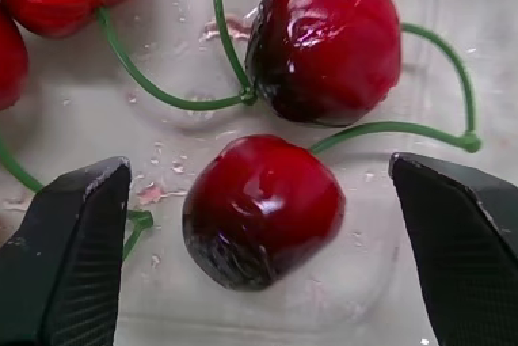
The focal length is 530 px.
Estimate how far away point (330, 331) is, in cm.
12.1
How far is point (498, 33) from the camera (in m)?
0.121
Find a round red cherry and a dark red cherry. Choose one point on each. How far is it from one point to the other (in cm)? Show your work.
Round red cherry: at (265, 205), depth ≈ 9.2 cm
Dark red cherry: at (326, 52), depth ≈ 9.7 cm
Difference across the image ≈ 2.9 cm
Depth difference = 9.7 - 9.2 = 0.5 cm
Total distance = √(difference across the image² + depth difference²) = √(2.9² + 0.5²) = 2.9 cm
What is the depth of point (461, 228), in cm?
7.7
